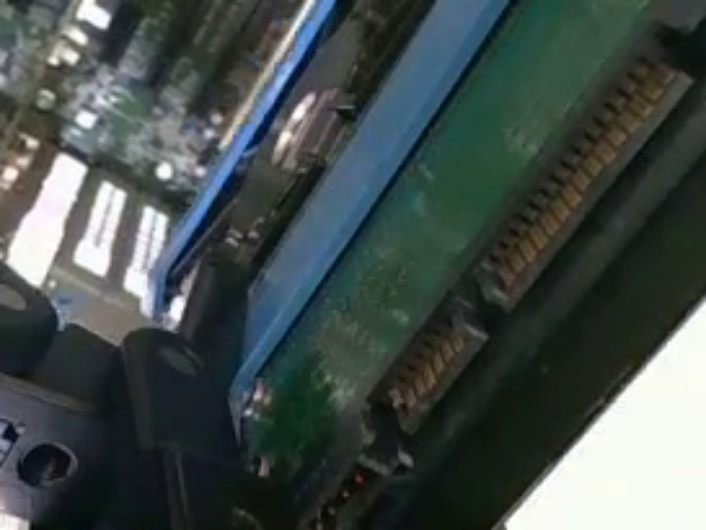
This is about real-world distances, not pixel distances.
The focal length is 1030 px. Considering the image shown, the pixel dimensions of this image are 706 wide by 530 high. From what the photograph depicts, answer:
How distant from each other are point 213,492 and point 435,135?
0.151 feet

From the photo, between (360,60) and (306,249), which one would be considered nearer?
(306,249)

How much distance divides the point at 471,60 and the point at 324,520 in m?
0.051

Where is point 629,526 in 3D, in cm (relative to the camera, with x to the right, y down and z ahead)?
(16.1, 15.2, 60.1)

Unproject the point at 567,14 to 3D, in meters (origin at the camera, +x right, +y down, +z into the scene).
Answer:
(0.020, -0.023, 0.103)

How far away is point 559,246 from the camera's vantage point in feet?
0.315

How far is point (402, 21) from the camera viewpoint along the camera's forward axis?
14.2 cm

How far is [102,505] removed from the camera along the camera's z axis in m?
0.110

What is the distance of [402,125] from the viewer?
11.8cm

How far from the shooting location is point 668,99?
9.2cm

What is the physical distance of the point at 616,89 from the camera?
9.3 cm

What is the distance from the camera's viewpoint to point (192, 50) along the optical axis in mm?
435

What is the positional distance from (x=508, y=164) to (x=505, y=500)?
0.110ft

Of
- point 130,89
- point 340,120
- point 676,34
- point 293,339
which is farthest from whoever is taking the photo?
point 130,89

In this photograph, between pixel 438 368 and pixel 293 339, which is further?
pixel 293 339

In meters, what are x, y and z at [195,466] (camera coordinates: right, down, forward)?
(-0.015, 0.019, 0.097)

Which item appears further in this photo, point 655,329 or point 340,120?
point 340,120

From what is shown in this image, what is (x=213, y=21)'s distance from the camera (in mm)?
431

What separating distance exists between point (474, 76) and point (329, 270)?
27mm

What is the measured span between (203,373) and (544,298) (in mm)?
42

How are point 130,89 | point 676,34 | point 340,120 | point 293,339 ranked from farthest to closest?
point 130,89
point 340,120
point 293,339
point 676,34

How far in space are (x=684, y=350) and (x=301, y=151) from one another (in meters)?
0.444

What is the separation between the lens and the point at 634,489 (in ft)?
1.933
